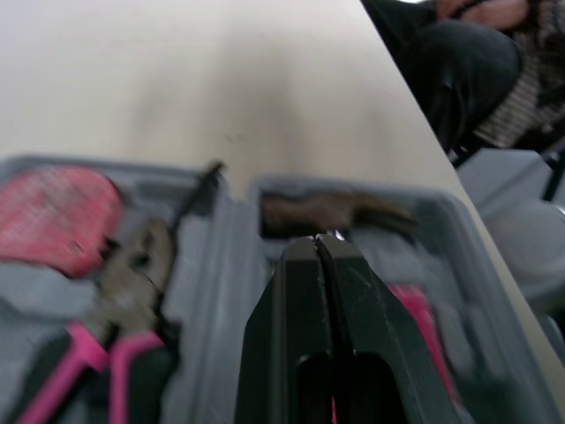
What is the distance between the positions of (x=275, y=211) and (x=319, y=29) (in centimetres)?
28.0

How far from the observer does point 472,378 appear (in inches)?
5.17

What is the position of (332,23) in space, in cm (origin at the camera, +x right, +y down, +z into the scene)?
(5.2, -20.9, 38.6)

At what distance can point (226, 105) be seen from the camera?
255 mm

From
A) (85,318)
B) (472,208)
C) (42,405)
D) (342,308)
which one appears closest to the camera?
(342,308)

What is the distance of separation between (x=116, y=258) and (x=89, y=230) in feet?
0.06

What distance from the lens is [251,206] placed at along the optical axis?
17.4 cm

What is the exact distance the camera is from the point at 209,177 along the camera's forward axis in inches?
7.02

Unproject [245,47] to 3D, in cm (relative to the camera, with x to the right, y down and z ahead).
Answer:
(-3.7, -15.1, 32.0)

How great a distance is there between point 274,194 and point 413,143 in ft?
0.43

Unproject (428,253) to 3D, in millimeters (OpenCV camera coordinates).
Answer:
(73, 23, 176)

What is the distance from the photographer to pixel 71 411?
0.349 ft

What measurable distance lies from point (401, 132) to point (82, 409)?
0.25 metres

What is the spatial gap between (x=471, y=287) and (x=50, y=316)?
178 mm

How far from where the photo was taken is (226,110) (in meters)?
0.25

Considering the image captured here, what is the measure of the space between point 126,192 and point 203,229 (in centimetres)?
4.9

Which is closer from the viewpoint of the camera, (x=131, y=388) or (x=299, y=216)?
(x=131, y=388)

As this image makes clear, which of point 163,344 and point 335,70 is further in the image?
point 335,70

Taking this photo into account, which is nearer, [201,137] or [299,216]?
[299,216]

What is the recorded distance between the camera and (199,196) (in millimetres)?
174

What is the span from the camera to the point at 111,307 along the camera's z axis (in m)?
0.13

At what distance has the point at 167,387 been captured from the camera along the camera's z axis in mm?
115

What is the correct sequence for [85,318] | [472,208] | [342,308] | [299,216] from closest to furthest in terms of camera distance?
[342,308] < [85,318] < [299,216] < [472,208]
